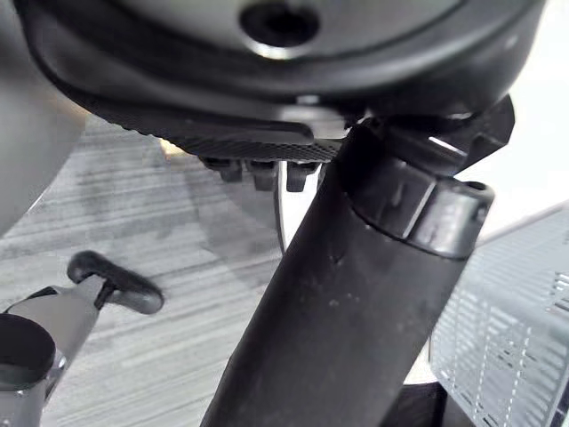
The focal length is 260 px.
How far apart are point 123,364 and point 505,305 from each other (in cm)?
83.4

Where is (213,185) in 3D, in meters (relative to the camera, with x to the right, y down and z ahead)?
(-0.191, -0.102, 0.629)

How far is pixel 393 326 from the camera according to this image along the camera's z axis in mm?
63

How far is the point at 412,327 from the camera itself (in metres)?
0.064

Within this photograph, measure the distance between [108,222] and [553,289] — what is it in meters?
0.763

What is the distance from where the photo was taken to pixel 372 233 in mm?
62

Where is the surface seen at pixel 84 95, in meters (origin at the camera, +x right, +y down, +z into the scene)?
(-0.044, -0.028, 0.055)

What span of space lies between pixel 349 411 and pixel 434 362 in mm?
510

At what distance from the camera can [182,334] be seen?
725mm

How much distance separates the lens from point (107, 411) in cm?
72.2

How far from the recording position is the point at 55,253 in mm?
566

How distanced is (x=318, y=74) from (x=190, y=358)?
86.9 cm

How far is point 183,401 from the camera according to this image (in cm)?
80.1

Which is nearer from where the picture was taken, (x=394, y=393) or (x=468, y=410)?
(x=394, y=393)

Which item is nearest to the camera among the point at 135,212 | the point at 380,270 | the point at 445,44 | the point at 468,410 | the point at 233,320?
the point at 445,44

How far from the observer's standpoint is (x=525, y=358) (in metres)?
0.299

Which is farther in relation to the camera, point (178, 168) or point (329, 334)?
point (178, 168)

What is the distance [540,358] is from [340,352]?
0.352 m

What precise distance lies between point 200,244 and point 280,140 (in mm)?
639

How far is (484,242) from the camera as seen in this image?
1.402 ft

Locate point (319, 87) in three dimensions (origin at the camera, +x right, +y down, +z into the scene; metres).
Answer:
(0.005, -0.026, 0.049)

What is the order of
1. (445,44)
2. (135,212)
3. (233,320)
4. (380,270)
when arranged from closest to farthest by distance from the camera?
1. (445,44)
2. (380,270)
3. (135,212)
4. (233,320)

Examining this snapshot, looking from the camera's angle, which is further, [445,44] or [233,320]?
[233,320]
